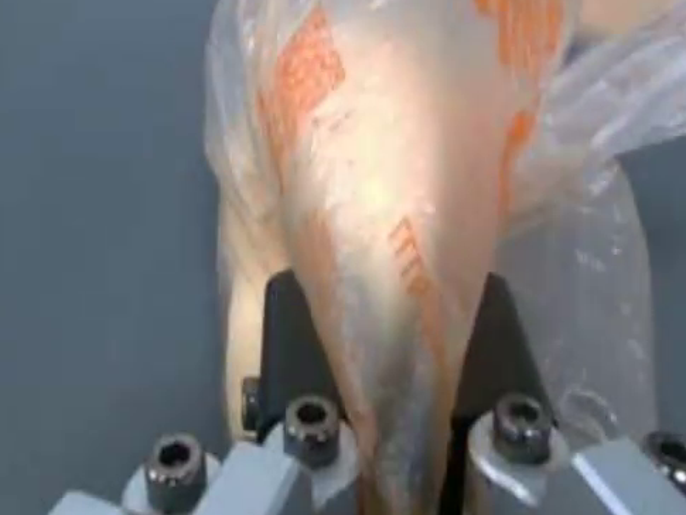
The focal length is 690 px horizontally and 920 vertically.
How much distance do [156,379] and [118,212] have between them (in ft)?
0.14

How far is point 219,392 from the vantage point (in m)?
0.14

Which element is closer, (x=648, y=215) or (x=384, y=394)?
(x=384, y=394)

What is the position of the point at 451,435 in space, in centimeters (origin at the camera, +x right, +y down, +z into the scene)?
(1.6, 1.9, 10.0)

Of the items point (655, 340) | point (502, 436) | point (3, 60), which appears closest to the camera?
point (502, 436)

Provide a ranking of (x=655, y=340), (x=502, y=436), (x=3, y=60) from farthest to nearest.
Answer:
(x=3, y=60) → (x=655, y=340) → (x=502, y=436)

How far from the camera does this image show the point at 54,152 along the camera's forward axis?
0.614 feet

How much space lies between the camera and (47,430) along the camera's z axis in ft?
0.47

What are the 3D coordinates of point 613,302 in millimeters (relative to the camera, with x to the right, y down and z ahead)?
(55, 7, 143)

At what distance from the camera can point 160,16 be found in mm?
217

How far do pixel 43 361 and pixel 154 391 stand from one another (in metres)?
0.03

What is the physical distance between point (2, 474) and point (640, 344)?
5.16 inches

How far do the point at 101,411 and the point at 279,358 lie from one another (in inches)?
2.31

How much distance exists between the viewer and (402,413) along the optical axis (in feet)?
0.33

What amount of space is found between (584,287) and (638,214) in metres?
0.02

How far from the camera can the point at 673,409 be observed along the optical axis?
0.14 m

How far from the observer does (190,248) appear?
16.7 cm

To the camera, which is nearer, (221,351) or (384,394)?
(384,394)

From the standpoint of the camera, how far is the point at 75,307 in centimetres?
15.9

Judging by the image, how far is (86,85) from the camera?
0.20 meters

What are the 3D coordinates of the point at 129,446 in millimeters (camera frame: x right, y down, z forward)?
(-44, 29, 140)

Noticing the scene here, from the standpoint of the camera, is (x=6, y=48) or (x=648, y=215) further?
(x=6, y=48)

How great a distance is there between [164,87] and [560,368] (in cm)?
12.5
